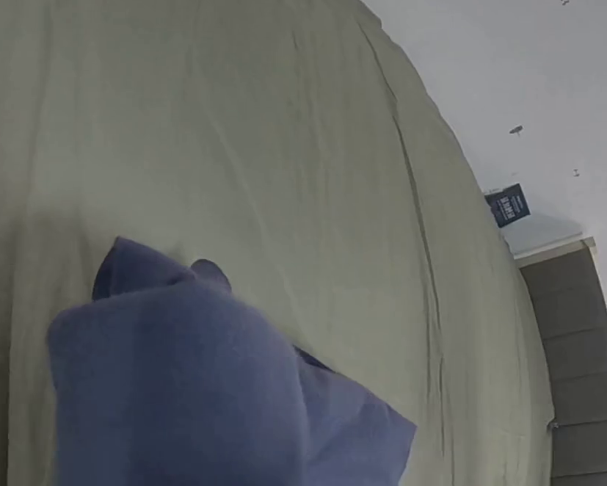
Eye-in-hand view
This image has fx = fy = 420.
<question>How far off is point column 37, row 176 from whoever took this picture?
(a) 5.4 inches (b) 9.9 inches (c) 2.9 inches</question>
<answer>a</answer>
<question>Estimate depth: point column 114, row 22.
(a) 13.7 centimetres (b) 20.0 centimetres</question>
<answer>b</answer>
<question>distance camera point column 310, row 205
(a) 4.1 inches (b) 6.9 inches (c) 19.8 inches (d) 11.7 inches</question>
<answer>d</answer>
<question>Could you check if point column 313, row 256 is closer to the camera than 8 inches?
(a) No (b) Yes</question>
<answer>a</answer>
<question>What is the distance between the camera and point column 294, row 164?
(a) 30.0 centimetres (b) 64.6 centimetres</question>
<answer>a</answer>
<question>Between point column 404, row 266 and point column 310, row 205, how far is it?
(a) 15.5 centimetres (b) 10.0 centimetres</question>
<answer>a</answer>
